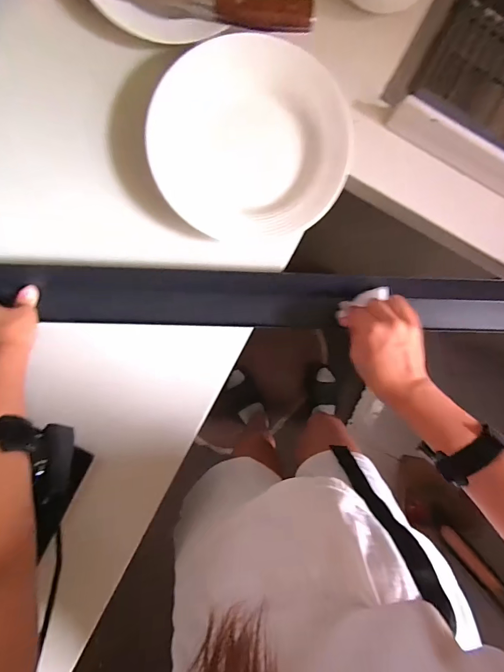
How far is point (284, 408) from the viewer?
47.34 inches

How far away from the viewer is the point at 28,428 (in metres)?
0.34

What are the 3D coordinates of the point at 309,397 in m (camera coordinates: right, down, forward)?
(0.191, 0.203, 1.200)

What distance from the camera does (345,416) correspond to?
1.19 meters

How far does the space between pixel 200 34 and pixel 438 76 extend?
36.3 cm

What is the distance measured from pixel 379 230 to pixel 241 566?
0.69 meters

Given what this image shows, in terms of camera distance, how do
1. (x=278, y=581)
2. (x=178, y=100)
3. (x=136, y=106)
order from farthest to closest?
(x=136, y=106), (x=178, y=100), (x=278, y=581)

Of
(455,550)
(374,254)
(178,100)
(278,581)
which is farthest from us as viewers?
(455,550)

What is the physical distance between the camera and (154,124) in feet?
1.30

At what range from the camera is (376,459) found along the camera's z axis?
1200 millimetres

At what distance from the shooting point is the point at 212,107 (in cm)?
41.4

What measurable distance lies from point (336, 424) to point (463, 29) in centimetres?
67.9

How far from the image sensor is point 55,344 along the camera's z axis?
0.56 metres

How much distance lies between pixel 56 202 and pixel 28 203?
0.108 feet

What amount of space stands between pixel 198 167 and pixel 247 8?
0.550 ft

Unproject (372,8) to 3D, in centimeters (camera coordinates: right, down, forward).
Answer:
(14.0, -38.2, 42.5)

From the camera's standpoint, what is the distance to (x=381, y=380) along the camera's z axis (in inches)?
15.21

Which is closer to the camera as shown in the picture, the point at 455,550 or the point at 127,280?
the point at 127,280

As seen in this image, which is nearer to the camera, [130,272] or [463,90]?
[130,272]

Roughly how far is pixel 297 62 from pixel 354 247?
0.49 meters

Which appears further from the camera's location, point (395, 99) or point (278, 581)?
point (395, 99)

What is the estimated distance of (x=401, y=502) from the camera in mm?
1157

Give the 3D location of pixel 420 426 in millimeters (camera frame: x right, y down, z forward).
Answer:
(172, 92, 370)
